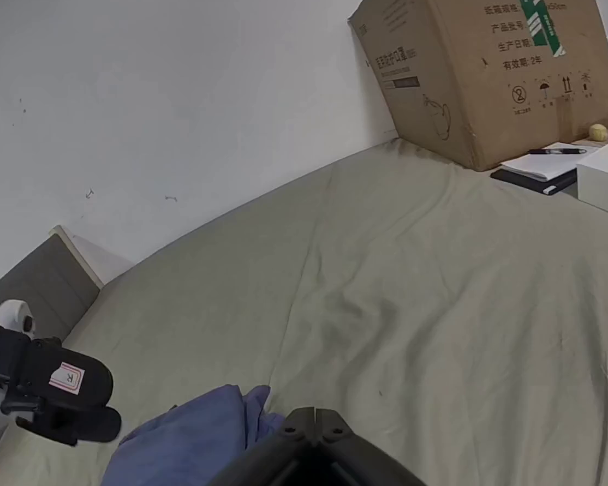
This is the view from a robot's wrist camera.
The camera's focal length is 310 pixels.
Operator: What depth does the camera see the spot at pixel (x=517, y=418) at, in inches? Round it.
Robot: Close to 7 inches.
Operator: Distance between the spot at pixel (x=227, y=85) and the spot at pixel (x=105, y=288) please
I need it in inches. Round it.
Robot: It's about 41 inches.
Operator: Work out which of the spot at pixel (x=365, y=40) and the spot at pixel (x=312, y=297) is closer to the camera.
Robot: Should be the spot at pixel (x=312, y=297).
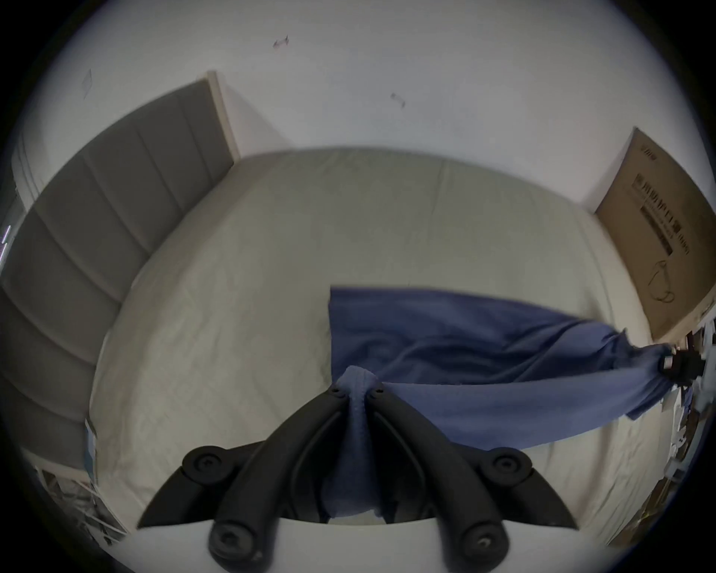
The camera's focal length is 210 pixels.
Operator: What depth does the camera see the spot at pixel (x=182, y=303) at, in inches? Round it.
Robot: Close to 11 inches.
Operator: Distance between the spot at pixel (x=332, y=413) and the spot at pixel (x=373, y=125) please
I need it in inches. Round it.
Robot: It's about 28 inches.
Operator: Work out which of the spot at pixel (x=187, y=390) and the spot at pixel (x=332, y=413) is closer to the camera.
Robot: Should be the spot at pixel (x=332, y=413).
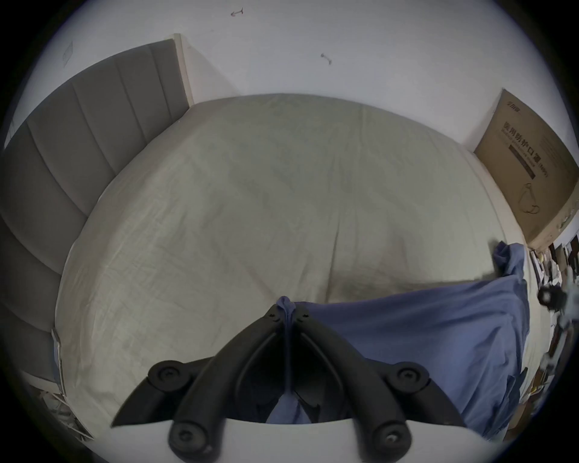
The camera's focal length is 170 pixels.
Operator: What depth does the camera see the spot at pixel (x=231, y=186) at, in inches? Round it.
Robot: Close to 9 inches.
Operator: Distance between the spot at pixel (x=231, y=186) and the spot at pixel (x=272, y=277) please
I need it in inches. Round it.
Robot: It's about 6 inches.
Operator: Work out which of the spot at pixel (x=414, y=233) and the spot at pixel (x=272, y=277) is closer to the camera.
Robot: Should be the spot at pixel (x=272, y=277).
